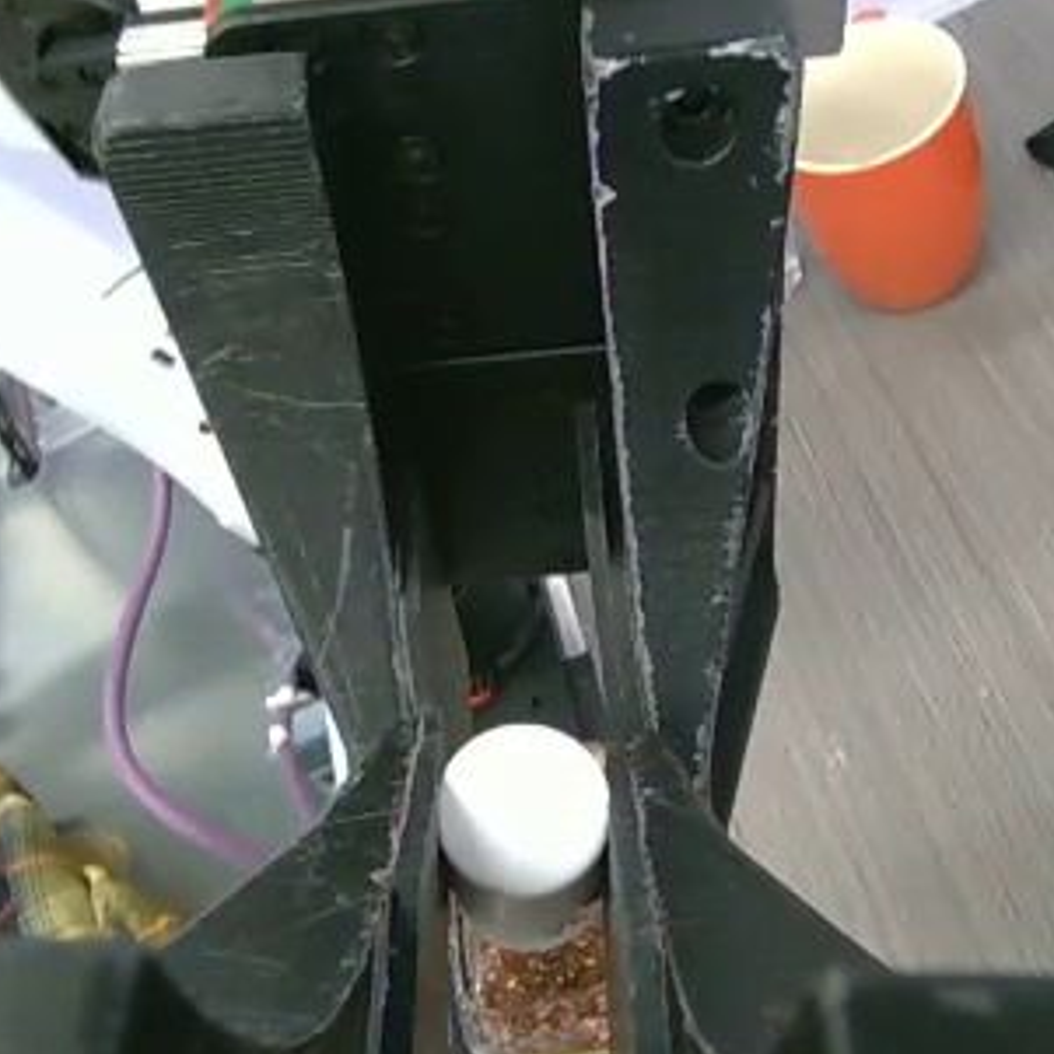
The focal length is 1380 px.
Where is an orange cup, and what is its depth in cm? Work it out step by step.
Position in the image: (891, 138)
Opposite edges: (889, 19), (889, 309)
Size in pixels = 309 − 19 = 290 px
Actual size ≈ 11.9 cm
Depth = focal length × actual size ÷ size in pixels = 1380 × 11.9 ÷ 290 = 56.6 cm
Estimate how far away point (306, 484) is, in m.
0.153
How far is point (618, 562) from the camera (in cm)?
15.9
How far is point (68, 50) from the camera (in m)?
0.254
